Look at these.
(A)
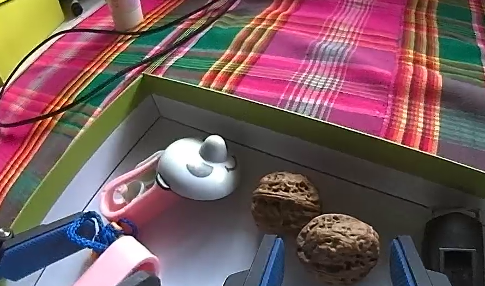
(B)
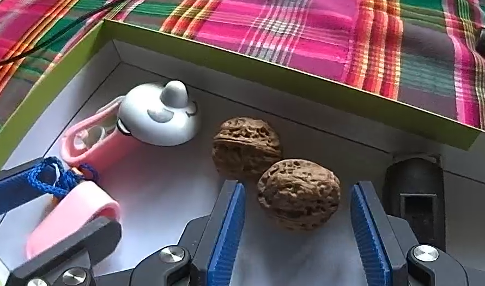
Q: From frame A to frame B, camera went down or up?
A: down
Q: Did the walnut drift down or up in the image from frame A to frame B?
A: up
